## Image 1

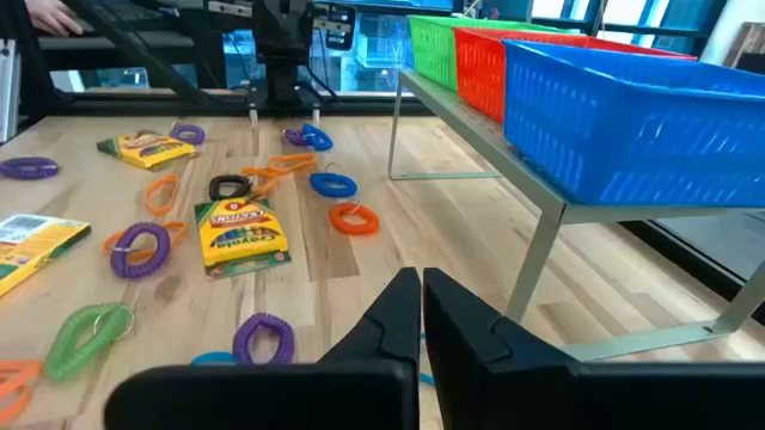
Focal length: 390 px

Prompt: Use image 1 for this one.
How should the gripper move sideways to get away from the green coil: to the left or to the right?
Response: Right.

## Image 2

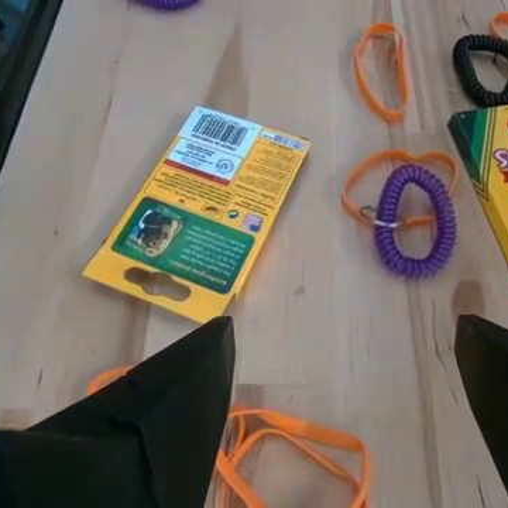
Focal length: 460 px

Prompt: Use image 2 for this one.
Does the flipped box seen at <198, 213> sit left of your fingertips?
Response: Yes.

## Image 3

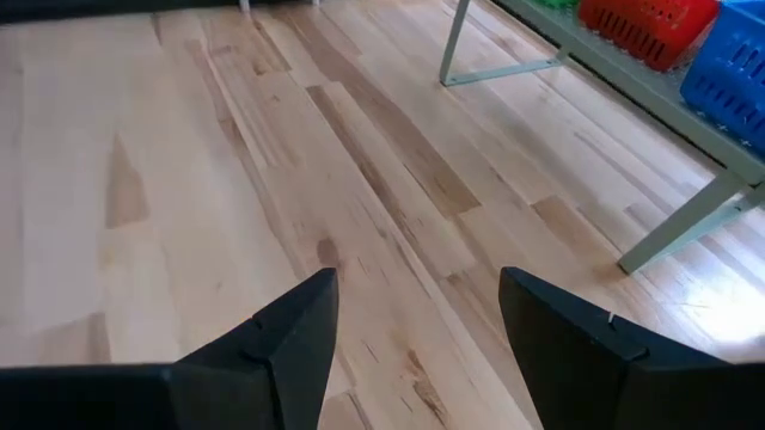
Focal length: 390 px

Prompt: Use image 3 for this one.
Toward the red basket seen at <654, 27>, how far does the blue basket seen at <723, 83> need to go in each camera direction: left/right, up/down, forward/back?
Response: 0.015 metres left, then 0.054 metres up, then 0.040 metres forward.

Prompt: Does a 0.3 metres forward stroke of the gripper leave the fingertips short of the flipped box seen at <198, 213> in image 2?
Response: No.

